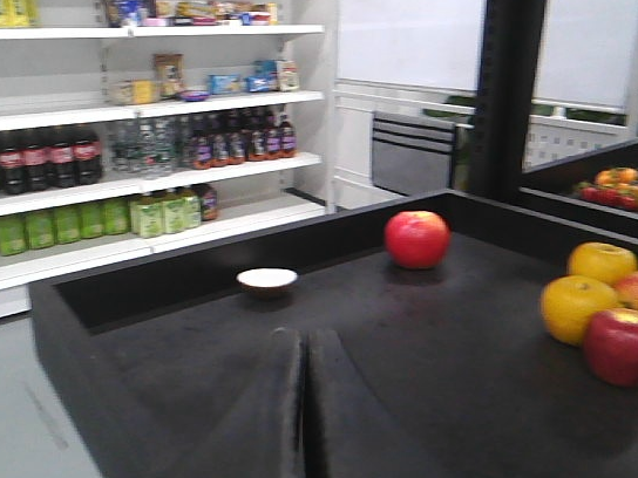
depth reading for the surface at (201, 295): 80.4 centimetres
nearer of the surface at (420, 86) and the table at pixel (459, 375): the table at pixel (459, 375)
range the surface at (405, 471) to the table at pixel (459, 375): 59.4 centimetres
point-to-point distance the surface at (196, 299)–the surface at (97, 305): 13.2 centimetres
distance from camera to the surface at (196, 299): 79.8 centimetres
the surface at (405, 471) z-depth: 7.1 centimetres
